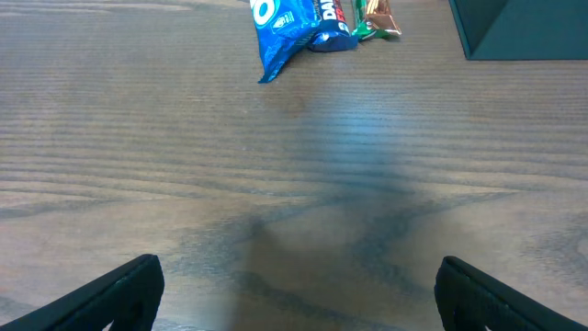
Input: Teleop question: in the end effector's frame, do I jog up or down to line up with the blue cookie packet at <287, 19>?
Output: up
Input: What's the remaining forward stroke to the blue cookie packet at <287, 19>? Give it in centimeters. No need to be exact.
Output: 15
